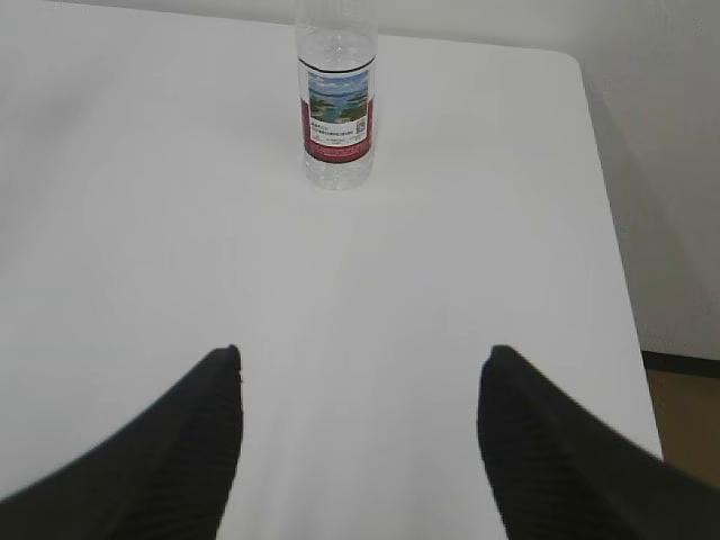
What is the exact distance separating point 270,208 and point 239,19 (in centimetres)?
32.0

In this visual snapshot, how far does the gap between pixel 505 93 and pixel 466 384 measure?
13.15 inches

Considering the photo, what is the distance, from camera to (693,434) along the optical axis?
3.825 ft

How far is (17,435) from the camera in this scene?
0.33 metres

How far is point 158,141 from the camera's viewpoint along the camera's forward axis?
19.70 inches

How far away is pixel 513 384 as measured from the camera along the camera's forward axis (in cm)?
9.9

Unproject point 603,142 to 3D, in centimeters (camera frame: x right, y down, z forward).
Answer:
(31.7, -14.1, 73.3)

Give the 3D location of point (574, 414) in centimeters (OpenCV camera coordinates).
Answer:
(3.3, 2.6, 8.7)

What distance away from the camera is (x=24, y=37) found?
1.959 ft

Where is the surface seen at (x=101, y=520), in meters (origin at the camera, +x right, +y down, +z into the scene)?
(-0.030, 0.031, 0.064)

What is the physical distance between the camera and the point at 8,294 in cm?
39.0

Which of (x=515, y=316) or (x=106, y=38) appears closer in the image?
(x=515, y=316)

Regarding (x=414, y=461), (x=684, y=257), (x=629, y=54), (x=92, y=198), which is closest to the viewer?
(x=414, y=461)

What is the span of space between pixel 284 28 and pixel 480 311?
415mm

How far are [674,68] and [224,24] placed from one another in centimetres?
51.8

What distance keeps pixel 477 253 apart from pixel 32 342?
1.045ft

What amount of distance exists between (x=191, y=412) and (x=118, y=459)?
1.4 centimetres

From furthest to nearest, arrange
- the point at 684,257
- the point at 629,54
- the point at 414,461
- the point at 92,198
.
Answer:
the point at 684,257, the point at 629,54, the point at 92,198, the point at 414,461

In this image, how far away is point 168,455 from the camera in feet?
0.26

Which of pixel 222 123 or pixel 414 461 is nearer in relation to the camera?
pixel 414 461

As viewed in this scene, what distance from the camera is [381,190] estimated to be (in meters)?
0.47

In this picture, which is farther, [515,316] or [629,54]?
[629,54]

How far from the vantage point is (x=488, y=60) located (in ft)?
1.99
